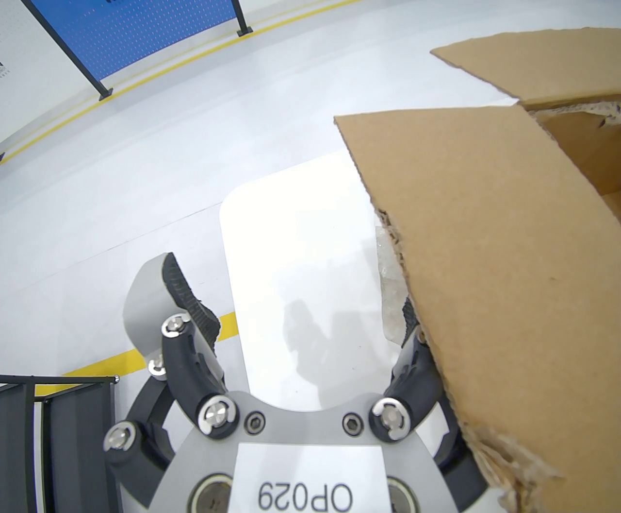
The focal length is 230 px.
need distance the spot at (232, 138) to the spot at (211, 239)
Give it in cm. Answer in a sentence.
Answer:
The actual distance between the spot at (232, 138) and the spot at (211, 239) is close to 70 cm.
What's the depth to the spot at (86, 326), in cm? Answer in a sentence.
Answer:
The distance from the camera to the spot at (86, 326) is 105 cm.
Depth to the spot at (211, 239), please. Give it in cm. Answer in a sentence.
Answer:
The distance from the camera to the spot at (211, 239) is 112 cm.
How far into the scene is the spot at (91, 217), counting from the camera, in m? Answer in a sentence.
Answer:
The camera sees the spot at (91, 217) at a depth of 1.34 m.
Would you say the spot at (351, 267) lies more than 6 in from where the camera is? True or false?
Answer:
True
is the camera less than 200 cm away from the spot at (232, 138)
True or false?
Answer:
True
